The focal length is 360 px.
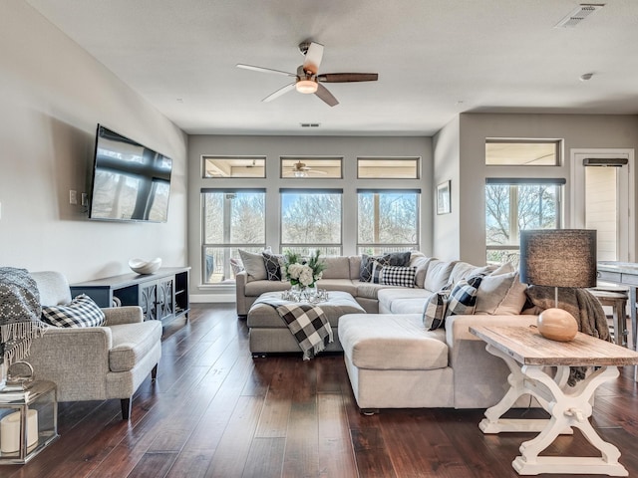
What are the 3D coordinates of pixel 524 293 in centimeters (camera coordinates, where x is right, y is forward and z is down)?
(142, 249, 38)

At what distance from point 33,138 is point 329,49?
2.59 meters

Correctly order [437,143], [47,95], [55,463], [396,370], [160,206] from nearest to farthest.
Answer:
1. [55,463]
2. [396,370]
3. [47,95]
4. [160,206]
5. [437,143]

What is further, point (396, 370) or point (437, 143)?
point (437, 143)

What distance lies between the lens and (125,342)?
7.53 ft

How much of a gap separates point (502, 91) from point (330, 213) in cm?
321

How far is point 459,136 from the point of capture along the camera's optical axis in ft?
17.3

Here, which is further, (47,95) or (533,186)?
(533,186)

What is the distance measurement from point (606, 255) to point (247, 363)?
5426mm

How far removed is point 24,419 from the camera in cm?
180

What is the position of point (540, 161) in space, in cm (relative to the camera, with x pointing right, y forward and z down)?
(338, 549, -118)

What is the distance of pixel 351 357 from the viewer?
7.74ft

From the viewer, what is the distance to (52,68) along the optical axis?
300cm

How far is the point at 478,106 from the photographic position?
495 centimetres

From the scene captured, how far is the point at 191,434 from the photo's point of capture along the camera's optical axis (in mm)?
2080

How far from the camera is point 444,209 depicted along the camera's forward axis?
232 inches

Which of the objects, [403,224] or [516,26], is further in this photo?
[403,224]

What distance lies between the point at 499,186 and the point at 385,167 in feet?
6.29

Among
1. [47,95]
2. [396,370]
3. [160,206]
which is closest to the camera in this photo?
[396,370]

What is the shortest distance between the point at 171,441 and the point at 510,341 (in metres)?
1.92

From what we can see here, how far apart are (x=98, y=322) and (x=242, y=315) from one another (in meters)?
2.58

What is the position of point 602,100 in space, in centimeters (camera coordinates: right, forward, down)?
(372, 473, -182)

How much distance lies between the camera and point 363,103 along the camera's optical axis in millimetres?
4785
